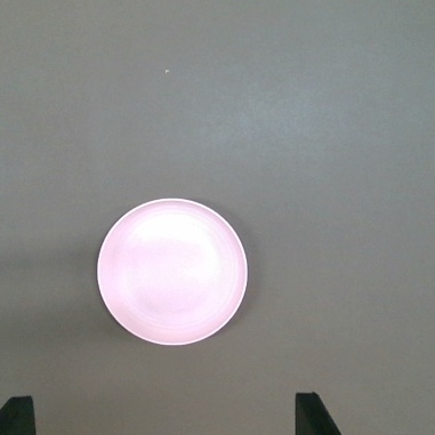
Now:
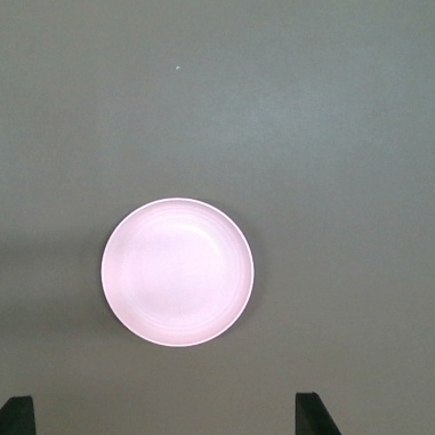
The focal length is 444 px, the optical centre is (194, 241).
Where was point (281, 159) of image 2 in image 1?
[271, 157]
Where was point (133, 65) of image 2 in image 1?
[123, 70]
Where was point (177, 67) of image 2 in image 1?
[166, 71]
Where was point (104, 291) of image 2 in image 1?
[101, 292]
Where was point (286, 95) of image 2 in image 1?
[274, 94]
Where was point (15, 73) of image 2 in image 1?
[9, 81]
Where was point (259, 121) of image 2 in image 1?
[249, 121]
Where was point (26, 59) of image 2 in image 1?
[19, 68]
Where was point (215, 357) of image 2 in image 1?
[212, 355]
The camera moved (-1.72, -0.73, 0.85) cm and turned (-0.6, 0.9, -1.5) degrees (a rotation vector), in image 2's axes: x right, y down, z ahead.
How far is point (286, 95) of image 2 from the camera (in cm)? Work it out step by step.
In image 1: (274, 94)
Lens distortion: small
Corrected for the turn = (274, 94) rotated by (0.6, -0.9, 1.5) degrees = (271, 91)
Disparity in x = 271 − 286 = -15 px
Pixels from centre = 271 − 194 = 77 px
Depth = (focal length × move right − pixels from centre × move ahead) ÷ disparity = (444 × (-1.72) − 77 × 0.85) ÷ (-15) = (-763.68 − 65.45) ÷ (-15) = -829.13 ÷ (-15) = 55.3 cm
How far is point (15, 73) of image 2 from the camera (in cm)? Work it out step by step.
In image 1: (9, 81)
Lens distortion: small
Corrected for the turn = (9, 81) rotated by (0.6, -0.9, 1.5) degrees = (4, 70)
Disparity in x = 4 − 15 = -11 px
Pixels from centre = 4 − 194 = -190 px
Depth = (focal length × move right − pixels from centre × move ahead) ÷ disparity = (444 × (-1.72) − (-190) × 0.85) ÷ (-11) = (-763.68 − (-161.5)) ÷ (-11) = -602.18 ÷ (-11) = 54.7 cm
